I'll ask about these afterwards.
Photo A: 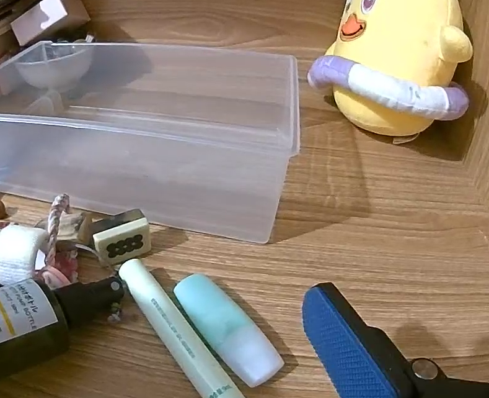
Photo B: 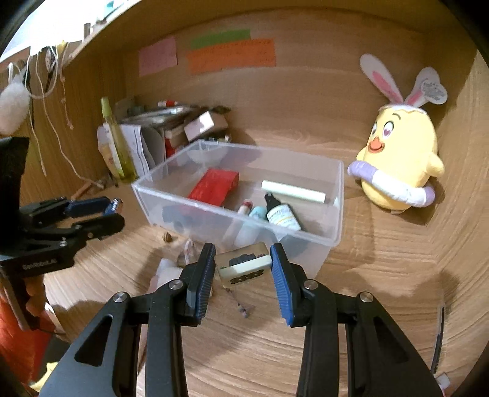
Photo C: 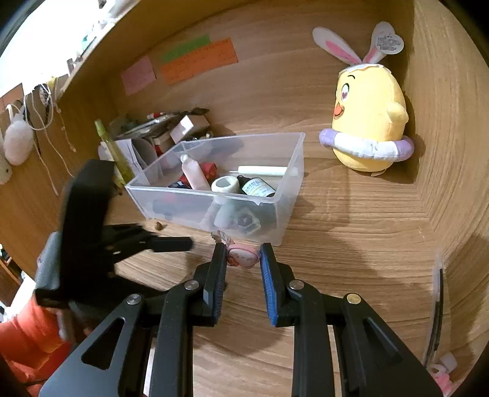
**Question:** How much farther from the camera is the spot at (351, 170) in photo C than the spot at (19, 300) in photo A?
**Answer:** 13.9 centimeters

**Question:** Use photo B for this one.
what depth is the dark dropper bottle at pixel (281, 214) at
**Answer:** About 21.6 centimeters

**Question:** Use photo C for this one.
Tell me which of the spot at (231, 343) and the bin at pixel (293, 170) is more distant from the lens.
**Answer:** The bin at pixel (293, 170)

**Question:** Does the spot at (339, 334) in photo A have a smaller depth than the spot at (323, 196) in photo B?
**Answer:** Yes

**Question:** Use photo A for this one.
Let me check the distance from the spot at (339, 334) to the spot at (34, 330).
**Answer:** About 12.5 centimeters

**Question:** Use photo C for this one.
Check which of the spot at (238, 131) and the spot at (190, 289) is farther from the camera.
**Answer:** The spot at (238, 131)

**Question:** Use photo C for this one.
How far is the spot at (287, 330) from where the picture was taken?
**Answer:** About 13.4 centimeters

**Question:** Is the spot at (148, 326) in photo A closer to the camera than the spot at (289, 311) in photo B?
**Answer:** No

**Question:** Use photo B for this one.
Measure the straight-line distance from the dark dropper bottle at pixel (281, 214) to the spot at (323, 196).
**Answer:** About 10.3 centimeters

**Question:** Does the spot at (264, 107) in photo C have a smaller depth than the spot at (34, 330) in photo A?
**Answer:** No

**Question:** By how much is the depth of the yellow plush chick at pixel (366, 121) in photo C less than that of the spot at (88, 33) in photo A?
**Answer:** 22.1 centimeters

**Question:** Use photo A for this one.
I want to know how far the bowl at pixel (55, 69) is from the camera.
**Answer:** About 34.6 centimeters

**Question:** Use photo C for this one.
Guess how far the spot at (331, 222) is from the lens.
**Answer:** About 21.5 centimeters

